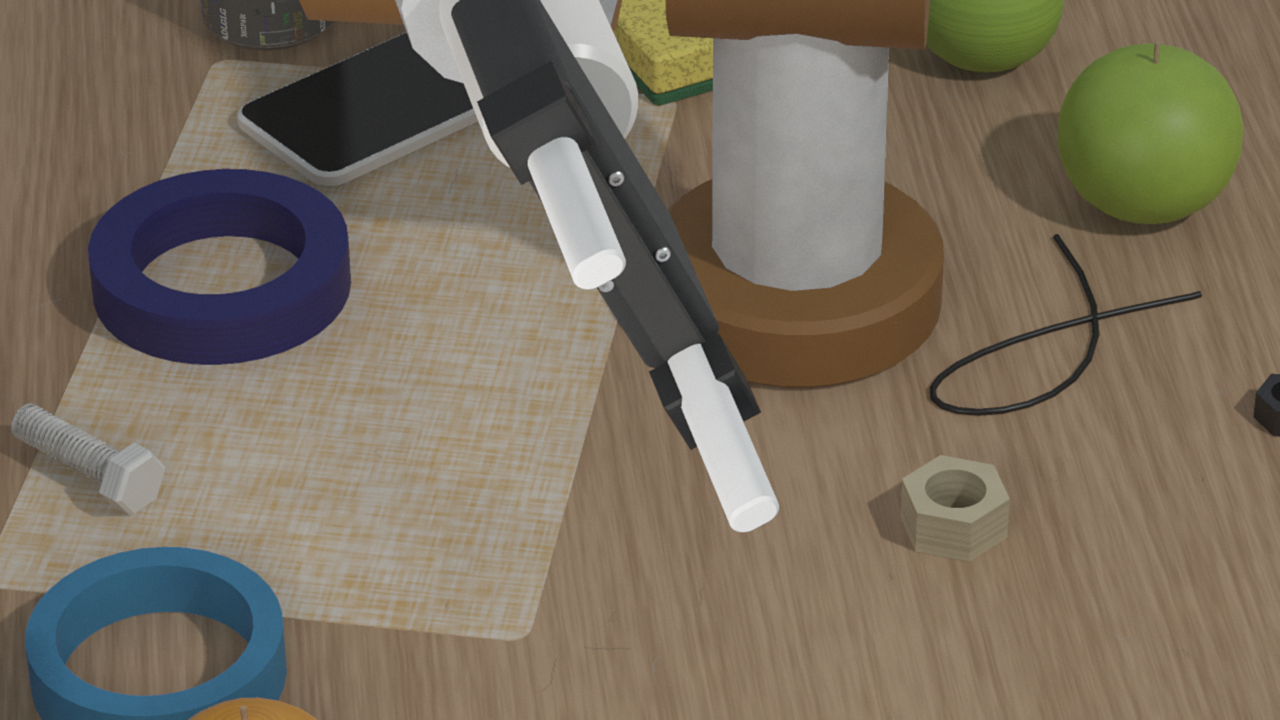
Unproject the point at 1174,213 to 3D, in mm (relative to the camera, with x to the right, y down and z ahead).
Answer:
(235, -64, 1779)

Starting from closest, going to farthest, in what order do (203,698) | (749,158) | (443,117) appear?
(203,698), (749,158), (443,117)

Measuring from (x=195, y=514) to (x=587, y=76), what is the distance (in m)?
0.445

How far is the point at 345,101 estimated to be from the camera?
1873 mm

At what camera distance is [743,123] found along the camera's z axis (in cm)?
167.0

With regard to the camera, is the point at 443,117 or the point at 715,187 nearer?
the point at 715,187

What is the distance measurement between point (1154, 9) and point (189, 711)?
26.36 inches

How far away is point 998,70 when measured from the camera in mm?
1891

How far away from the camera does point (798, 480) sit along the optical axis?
1663 mm

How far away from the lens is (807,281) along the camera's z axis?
170.7 centimetres

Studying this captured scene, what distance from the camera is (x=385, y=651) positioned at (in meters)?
1.581

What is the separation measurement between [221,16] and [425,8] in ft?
2.007

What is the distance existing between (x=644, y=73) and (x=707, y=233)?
0.531 feet

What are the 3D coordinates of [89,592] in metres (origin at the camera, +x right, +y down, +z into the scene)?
(-0.215, 0.091, 1.577)

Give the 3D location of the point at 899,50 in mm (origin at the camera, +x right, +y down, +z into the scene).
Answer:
(123, -147, 1920)

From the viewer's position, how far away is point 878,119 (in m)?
1.680

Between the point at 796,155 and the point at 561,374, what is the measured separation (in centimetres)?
14.4

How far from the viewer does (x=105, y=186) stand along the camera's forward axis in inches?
72.26

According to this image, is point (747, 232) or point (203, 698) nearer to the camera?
point (203, 698)

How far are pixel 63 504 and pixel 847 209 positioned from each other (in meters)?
0.347

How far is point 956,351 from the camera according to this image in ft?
5.683

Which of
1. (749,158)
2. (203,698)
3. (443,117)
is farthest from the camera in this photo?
(443,117)
